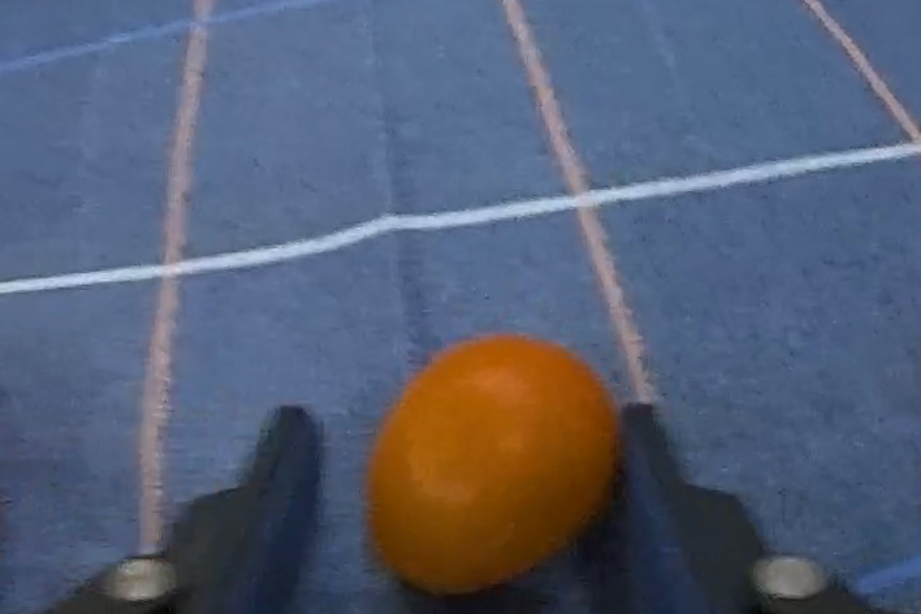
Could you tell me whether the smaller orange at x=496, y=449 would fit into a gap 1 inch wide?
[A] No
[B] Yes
A
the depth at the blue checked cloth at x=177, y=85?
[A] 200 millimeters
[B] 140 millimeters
A
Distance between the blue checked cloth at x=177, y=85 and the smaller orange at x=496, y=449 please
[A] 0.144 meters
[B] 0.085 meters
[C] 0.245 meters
A
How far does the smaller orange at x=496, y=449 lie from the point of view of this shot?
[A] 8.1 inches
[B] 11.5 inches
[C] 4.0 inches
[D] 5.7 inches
C
